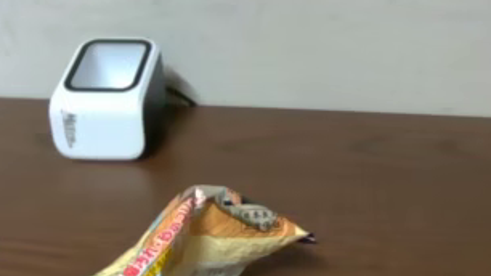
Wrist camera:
**Question:** If this photo were placed immediately to the right of another photo, would the white barcode scanner be closer to the join than to this photo's outer edge?
[A] yes
[B] no
**Answer:** A

**Question:** From which side should air be blown at the white barcode scanner to move it away from the photo's middle, left or right?
[A] right
[B] left
**Answer:** A

